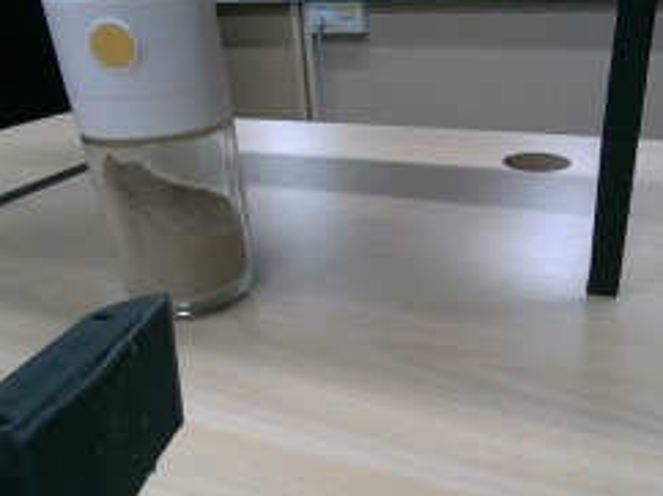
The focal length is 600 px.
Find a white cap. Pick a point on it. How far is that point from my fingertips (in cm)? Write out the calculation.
Where the fingertips would meet: at (427, 314), depth ≈ 11.2 cm
White cap: at (132, 36), depth ≈ 26.6 cm
Forward = object depth - fingertip depth = 26.6 - 11.2 = 15.4 cm
Right of the fingertips ≈ -12.0 cm
Down from the fingertips ≈ -11.6 cm
Straight-line distance = √(forward² + right² + down²) = √(15.4² + (-12.0)² + (-11.6)²) = 22.7 cm
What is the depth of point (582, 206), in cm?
47.9
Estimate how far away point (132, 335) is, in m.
0.081
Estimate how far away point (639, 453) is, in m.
0.236
